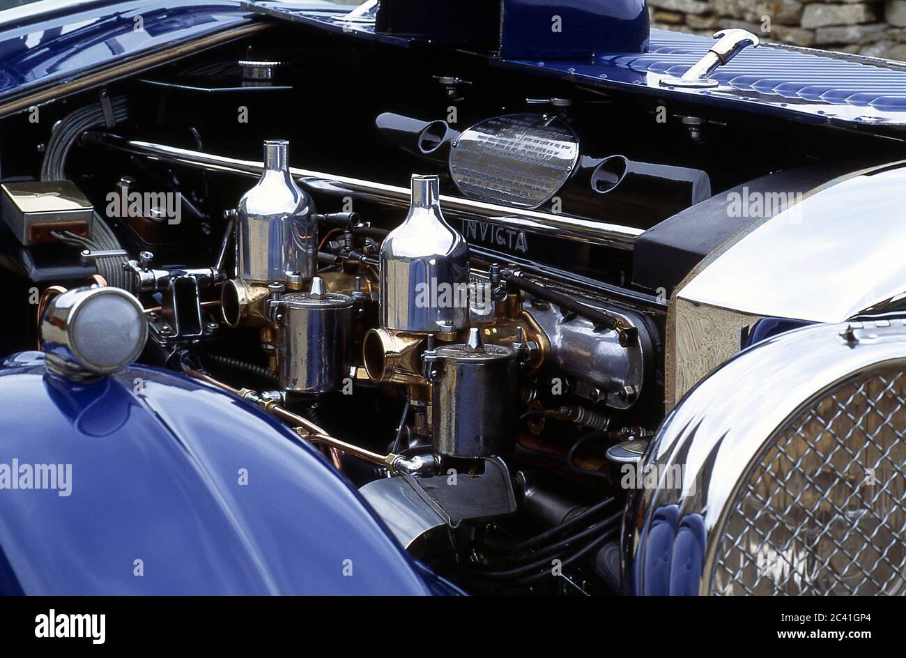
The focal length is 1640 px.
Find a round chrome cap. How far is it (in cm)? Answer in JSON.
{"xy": [93, 331], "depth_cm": 195.2}
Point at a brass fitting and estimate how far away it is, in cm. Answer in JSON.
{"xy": [392, 356], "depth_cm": 226.7}
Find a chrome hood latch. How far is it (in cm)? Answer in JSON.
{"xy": [714, 59], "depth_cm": 235.6}
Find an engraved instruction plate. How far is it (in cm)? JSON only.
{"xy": [515, 159], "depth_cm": 245.9}
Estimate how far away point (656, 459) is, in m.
1.87
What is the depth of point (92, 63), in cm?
286.2
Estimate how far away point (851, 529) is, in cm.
188.0
